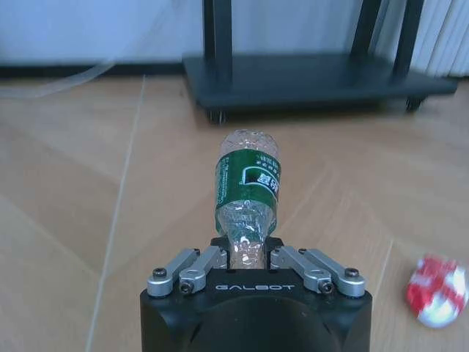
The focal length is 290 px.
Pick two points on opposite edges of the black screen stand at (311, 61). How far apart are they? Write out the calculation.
True size ≈ 63.8 cm
Opposite edges: (183, 61), (410, 61)
Size in the image = 410 - 183 = 227 px
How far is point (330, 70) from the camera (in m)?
0.765
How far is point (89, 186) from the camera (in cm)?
45.3
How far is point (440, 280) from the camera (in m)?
0.305
